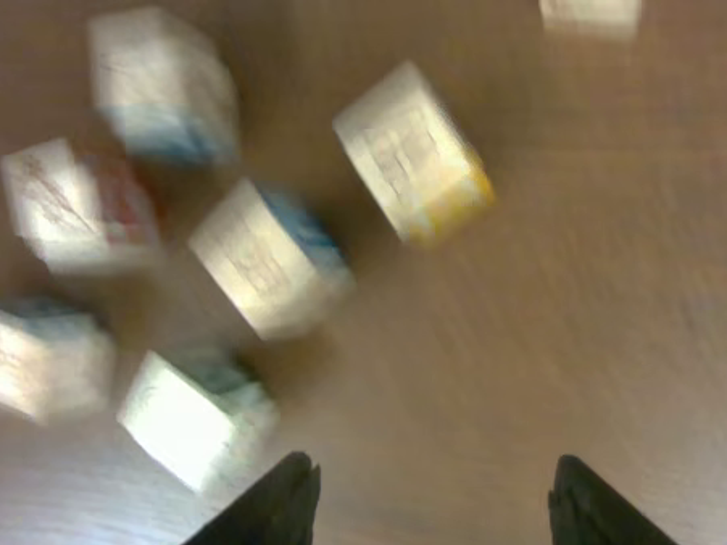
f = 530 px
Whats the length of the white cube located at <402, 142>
5.8 centimeters.

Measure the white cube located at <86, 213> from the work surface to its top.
3.1 centimeters.

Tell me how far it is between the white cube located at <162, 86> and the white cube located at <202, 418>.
11.0 centimeters.

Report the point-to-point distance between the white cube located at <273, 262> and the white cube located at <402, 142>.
5.4 centimeters.

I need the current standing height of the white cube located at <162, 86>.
3.2 centimeters.

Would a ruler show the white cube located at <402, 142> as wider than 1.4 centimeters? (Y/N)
Y.

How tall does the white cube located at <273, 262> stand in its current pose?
3.1 centimeters.

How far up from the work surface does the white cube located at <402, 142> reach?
3.2 centimeters.

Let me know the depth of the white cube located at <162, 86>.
17.0 centimeters.

